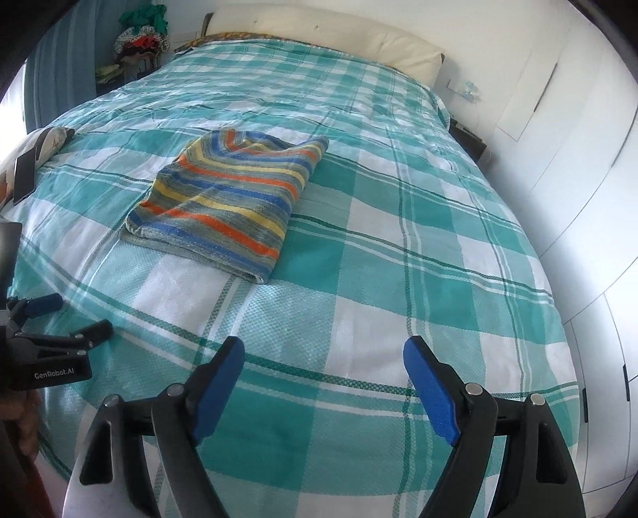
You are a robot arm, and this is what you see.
What depth would a depth sensor at the camera report for the striped knit located at x=228, y=199? -> 23.6 centimeters
What depth would a depth sensor at the camera report for the surface at x=122, y=194? -> 23.5 centimeters
What depth would a depth sensor at the camera report for the surface at x=480, y=156? -> 134.3 centimeters
What depth would a depth sensor at the camera report for the surface at x=310, y=278? -> 22.2 centimeters
What depth would a depth sensor at the camera report for the surface at x=193, y=155? -> 27.8 centimeters
What depth would a depth sensor at the camera report for the surface at x=259, y=245? -> 22.1 centimeters
Which one is closer up, the surface at x=366, y=466 or the surface at x=395, y=205? -> the surface at x=366, y=466
Could you work out the distance between the surface at x=395, y=205 and the surface at x=480, y=156? -> 161.3 centimeters
